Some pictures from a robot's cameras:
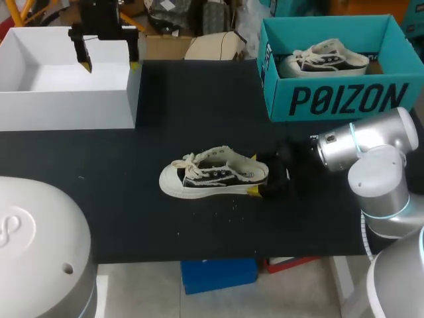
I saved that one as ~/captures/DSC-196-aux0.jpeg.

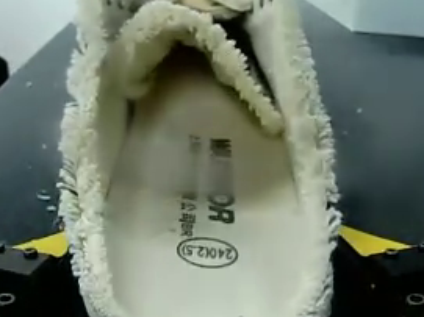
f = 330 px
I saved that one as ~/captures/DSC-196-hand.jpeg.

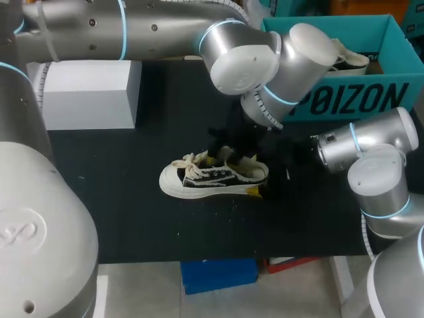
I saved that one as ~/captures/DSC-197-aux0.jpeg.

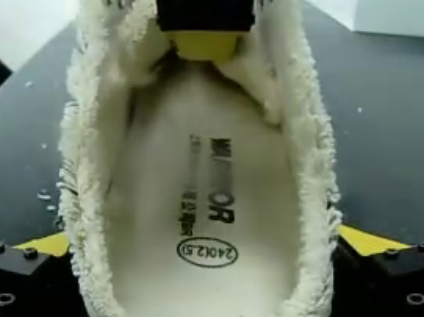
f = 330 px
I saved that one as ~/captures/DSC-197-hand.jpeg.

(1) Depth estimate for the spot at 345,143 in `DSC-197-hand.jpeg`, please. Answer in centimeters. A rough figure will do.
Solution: 18 centimeters
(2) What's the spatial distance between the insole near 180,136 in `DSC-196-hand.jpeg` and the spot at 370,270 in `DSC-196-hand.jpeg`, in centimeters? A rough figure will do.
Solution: 9 centimeters
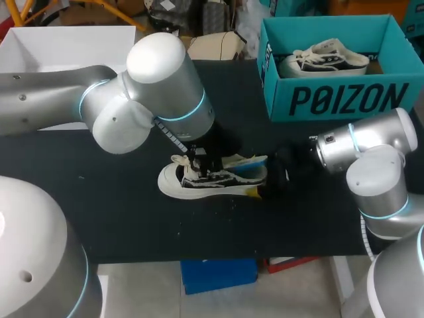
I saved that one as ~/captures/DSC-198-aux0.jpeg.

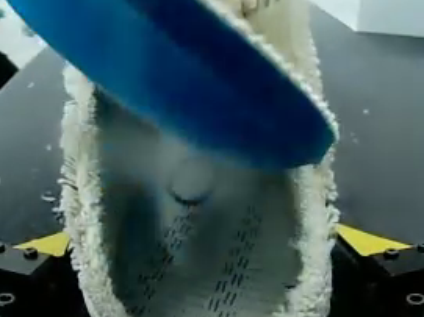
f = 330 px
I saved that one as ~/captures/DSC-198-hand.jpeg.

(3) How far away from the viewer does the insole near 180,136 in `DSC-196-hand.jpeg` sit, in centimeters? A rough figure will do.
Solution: 14 centimeters
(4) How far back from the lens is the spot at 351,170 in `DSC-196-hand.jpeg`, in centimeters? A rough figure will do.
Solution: 16 centimeters
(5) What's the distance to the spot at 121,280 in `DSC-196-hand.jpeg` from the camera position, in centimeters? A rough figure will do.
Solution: 8 centimeters
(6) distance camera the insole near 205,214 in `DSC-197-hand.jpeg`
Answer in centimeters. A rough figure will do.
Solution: 11 centimeters
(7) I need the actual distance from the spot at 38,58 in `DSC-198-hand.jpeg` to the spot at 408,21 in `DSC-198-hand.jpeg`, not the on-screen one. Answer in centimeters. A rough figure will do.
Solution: 45 centimeters
